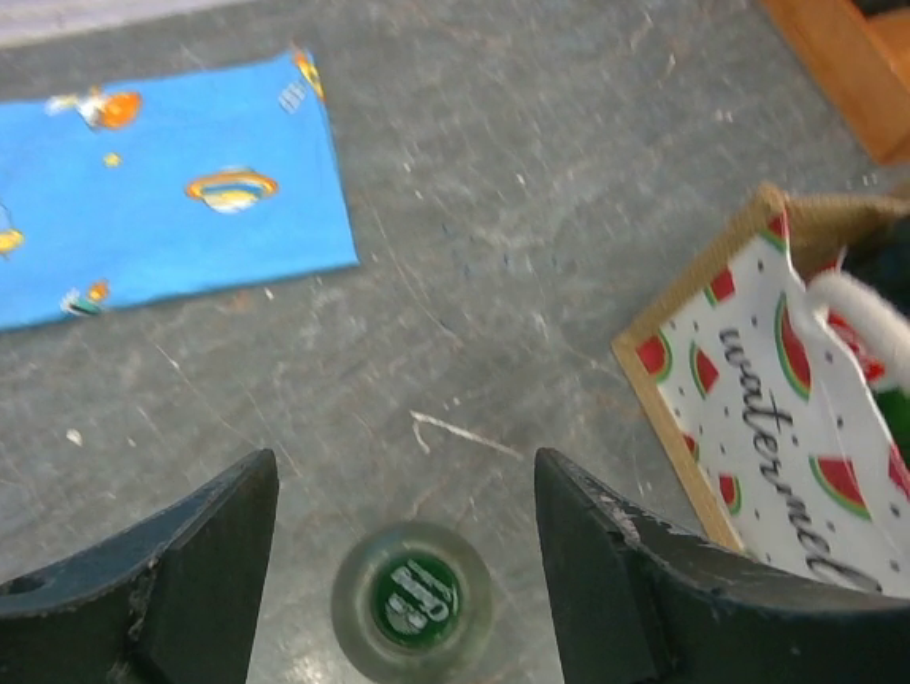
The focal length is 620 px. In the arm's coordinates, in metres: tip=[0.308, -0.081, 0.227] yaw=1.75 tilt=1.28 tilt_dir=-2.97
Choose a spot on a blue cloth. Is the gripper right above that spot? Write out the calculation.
Blue cloth: pixel (126, 194)
Spot straight below the gripper: (407, 561)
Offset right in the picture ≈ -0.186 m
Offset up in the picture ≈ 0.235 m
Picture right, in the arm's axes = (cos(yaw), sin(yaw)) = (cos(1.75), sin(1.75)) = (-0.178, 0.984)
Picture up, in the arm's axes = (-sin(yaw), cos(yaw)) = (-0.984, -0.178)
Move = offset right × picture right + offset up × picture up = -0.186 × (-0.178, 0.984) + 0.235 × (-0.984, -0.178) = (-0.198, -0.225) m
Target = tip + move = (0.308, -0.081) + (-0.198, -0.225) = (0.110, -0.306) m
Length of the move = √((-0.198)² + (-0.225)²) = 0.300 m
Lined up (within 0.02 m)? 0.300 ≥ 0.02, so no
